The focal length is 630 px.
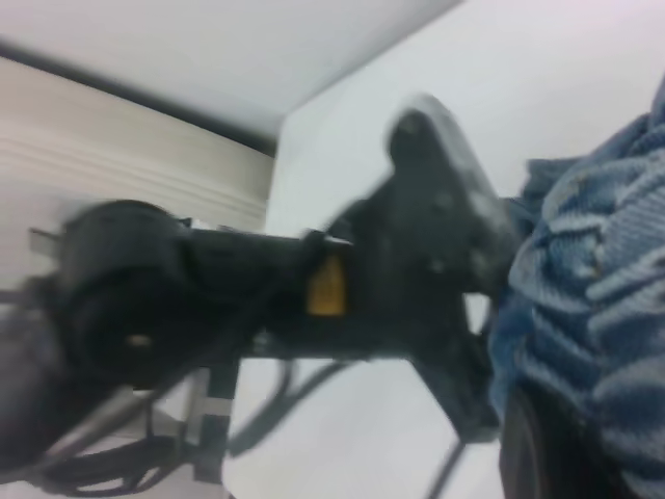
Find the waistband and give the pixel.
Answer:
(597,292)

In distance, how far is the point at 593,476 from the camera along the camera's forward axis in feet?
0.293

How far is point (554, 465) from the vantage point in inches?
3.64

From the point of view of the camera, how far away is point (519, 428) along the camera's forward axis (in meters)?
0.112

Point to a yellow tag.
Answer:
(325, 286)

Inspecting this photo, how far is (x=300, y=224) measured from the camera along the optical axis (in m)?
0.885
